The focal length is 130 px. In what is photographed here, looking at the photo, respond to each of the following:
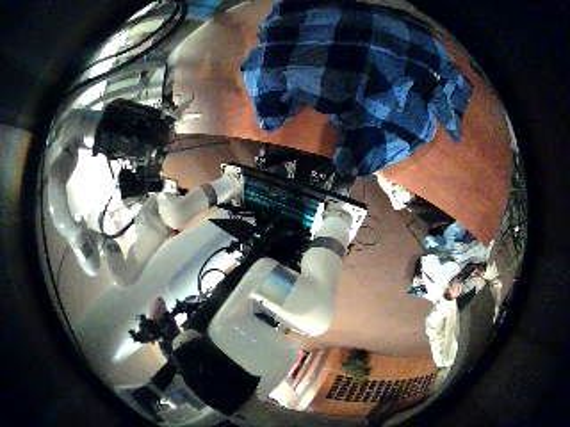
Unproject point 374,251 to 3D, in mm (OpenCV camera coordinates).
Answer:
(880, 387, 1057)

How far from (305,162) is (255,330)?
0.778 m

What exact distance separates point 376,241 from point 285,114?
121.4 centimetres

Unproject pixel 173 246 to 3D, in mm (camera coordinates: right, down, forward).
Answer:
(-733, 250, 754)

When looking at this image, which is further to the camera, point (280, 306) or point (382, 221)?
point (382, 221)

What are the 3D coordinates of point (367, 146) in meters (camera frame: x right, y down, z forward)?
(0.179, -0.130, 0.228)

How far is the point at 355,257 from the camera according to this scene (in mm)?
1199

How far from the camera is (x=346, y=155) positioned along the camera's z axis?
0.260 meters

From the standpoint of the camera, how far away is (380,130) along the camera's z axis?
20.2 cm

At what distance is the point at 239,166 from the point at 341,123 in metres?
0.415

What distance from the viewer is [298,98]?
0.833ft

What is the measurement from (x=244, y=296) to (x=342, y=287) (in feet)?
5.757

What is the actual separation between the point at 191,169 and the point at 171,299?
218.5cm

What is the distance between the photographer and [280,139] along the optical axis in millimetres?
333

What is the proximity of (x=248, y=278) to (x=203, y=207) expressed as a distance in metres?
0.336

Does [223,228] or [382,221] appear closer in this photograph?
[223,228]

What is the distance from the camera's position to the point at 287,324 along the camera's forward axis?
0.172m

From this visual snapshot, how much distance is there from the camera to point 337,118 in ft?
0.770

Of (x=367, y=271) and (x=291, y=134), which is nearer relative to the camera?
(x=291, y=134)

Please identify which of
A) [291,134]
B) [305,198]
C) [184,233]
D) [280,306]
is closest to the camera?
[280,306]

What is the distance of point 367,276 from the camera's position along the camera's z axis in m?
1.206

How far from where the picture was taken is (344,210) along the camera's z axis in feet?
1.228

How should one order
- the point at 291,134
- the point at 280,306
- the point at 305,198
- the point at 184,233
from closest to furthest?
the point at 280,306 < the point at 291,134 < the point at 305,198 < the point at 184,233
